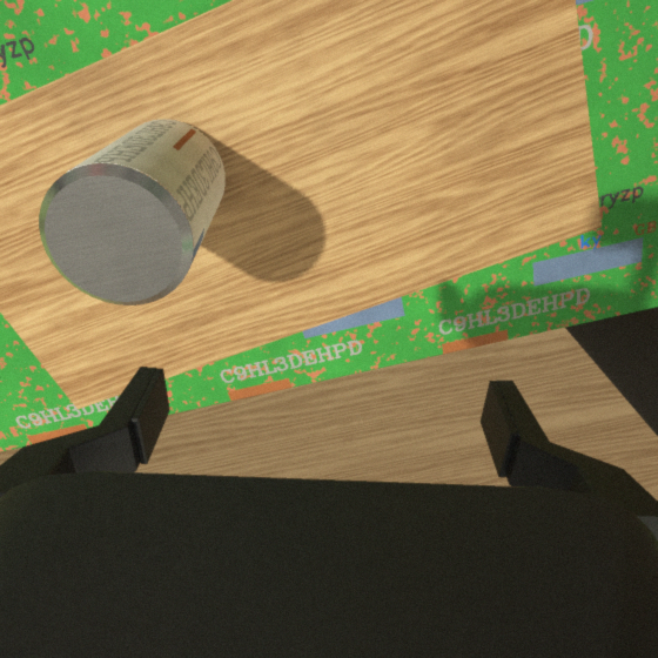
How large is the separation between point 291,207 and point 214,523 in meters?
0.30

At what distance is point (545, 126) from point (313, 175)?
149 millimetres

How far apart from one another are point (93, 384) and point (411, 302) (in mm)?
254

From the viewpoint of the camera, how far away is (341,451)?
127.2 cm

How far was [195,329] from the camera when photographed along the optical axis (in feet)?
1.29

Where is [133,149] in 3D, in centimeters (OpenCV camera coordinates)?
(-8.9, -8.2, 24.3)

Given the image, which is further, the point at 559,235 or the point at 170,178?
the point at 559,235

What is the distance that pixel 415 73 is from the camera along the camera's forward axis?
31.4 cm

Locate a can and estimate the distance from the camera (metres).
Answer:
(134,213), 0.226 metres

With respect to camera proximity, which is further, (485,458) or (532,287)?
(485,458)

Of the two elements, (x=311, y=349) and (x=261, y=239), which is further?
(x=311, y=349)

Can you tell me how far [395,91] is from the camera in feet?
1.05

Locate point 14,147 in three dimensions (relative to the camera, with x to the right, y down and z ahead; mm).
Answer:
(-192, -111, 326)

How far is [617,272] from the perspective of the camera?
388 millimetres

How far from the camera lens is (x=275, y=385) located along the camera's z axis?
0.43m

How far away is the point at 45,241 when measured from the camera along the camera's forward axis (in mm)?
231

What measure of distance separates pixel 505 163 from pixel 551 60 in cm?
6.2

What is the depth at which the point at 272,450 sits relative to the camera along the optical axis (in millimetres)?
1261
